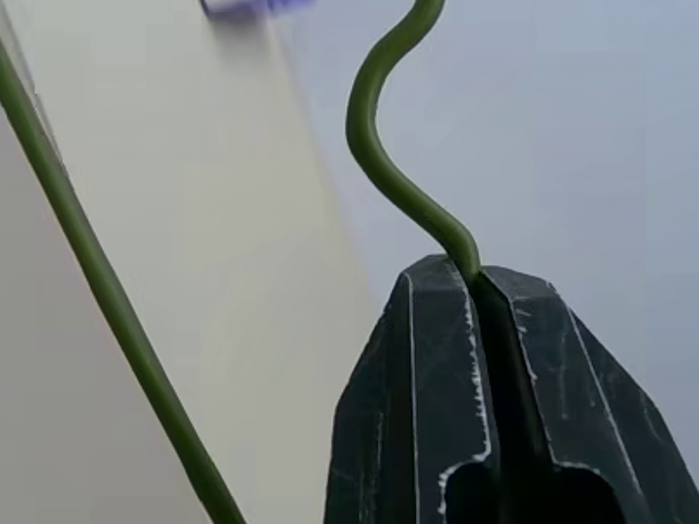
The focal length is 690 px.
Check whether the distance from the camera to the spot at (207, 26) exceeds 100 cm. No.
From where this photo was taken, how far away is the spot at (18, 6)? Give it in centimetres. 30.9
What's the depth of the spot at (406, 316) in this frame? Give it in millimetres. 74
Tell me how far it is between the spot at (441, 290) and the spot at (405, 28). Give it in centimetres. 3.4
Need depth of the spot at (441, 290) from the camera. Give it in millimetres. 78
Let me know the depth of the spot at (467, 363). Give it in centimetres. 6.7
